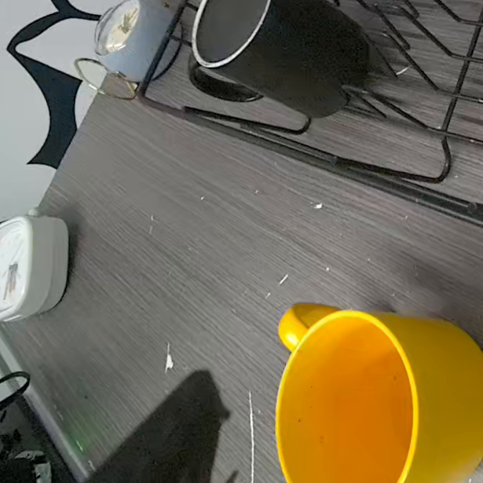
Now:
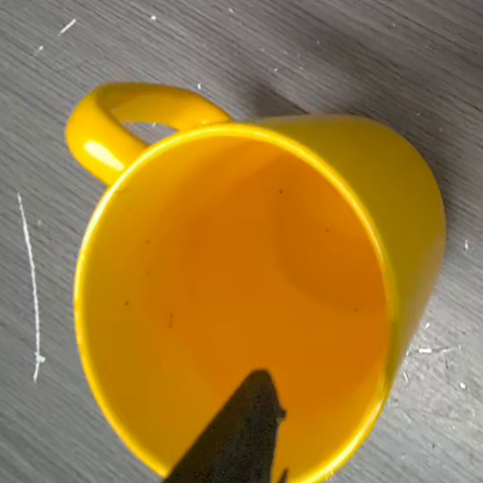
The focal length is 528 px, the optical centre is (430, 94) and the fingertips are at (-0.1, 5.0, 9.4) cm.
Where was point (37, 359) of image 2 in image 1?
out of view
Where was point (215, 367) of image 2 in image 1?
[341, 471]
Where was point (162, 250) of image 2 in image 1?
[318, 395]
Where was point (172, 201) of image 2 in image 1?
[324, 364]
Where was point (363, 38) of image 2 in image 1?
[442, 268]
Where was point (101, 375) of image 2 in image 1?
[289, 455]
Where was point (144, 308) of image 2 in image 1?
[308, 426]
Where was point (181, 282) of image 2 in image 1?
[328, 420]
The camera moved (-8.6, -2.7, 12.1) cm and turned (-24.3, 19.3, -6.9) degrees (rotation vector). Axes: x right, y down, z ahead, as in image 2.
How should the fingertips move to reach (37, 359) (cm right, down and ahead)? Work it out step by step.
Match in image 1: out of view, so can't triangulate
Depth ≈ 24.1 cm
Right of the camera ≈ -17.9 cm
Down from the camera ≈ 11.3 cm
Offset = (right, down, depth) - fingertips = (-17.9, 11.3, 24.1) - (-0.1, 5.0, 9.4) = (-17.8, 6.3, 14.7) cm
If I closed now, would that point be between the fingertips? no
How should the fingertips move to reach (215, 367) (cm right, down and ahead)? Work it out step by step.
Match in image 1: (341, 471)
Lens distortion: small, but non-square pixels can throw off triangulation
Depth ≈ 15.4 cm
Right of the camera ≈ -6.2 cm
Down from the camera ≈ 7.5 cm
Offset = (right, down, depth) - fingertips = (-6.2, 7.5, 15.4) - (-0.1, 5.0, 9.4) = (-6.1, 2.5, 6.0) cm
If I closed now, would that point be between the fingertips? no
